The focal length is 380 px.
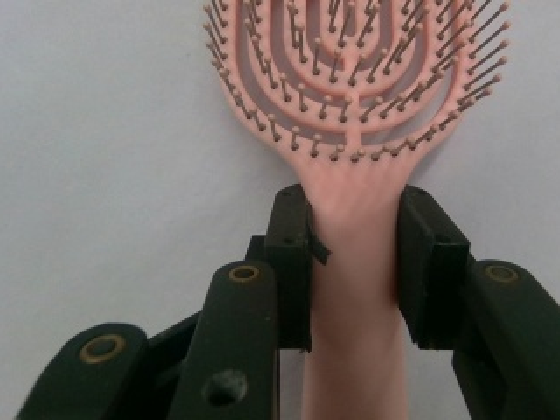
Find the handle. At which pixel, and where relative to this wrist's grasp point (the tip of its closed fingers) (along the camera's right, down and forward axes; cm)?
(352,270), offset (-0.2, 0.8, -2.0)

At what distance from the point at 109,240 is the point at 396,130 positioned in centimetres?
8.9

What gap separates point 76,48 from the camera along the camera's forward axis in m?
0.121

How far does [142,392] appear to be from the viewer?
59 mm

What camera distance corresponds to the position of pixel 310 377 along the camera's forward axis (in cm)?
9.7

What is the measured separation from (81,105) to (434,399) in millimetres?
141

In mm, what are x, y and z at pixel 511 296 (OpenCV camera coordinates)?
(40, 15, 63)

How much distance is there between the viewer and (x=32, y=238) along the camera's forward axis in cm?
11.9

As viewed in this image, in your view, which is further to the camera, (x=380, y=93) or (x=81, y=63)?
(x=81, y=63)

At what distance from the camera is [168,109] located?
0.119 m

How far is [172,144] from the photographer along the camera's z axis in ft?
0.389

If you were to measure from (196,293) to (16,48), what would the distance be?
93mm

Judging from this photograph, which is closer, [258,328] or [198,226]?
[258,328]

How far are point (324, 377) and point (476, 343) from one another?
0.040 metres

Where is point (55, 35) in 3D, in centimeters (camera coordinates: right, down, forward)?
(-6.9, -5.3, 12.1)

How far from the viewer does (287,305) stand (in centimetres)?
7.9

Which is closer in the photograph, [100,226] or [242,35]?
[242,35]

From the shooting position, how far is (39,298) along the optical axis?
4.63 inches
